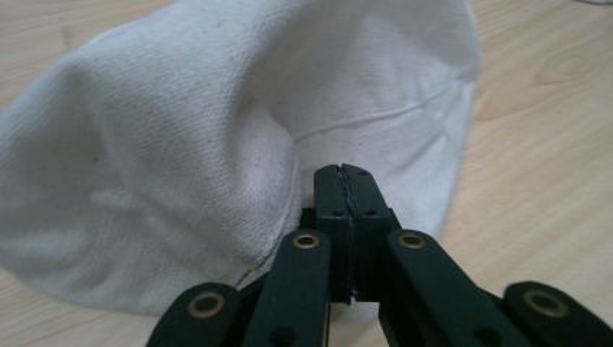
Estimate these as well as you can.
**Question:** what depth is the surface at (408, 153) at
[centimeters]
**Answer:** 17.3 cm

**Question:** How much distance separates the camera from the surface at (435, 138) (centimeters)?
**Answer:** 17.8 cm

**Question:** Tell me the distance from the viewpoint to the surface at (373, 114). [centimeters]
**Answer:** 17.6 cm

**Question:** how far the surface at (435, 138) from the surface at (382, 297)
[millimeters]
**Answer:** 124 mm

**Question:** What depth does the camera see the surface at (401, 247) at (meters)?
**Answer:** 0.070 m

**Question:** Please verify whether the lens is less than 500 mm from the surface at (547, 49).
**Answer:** Yes

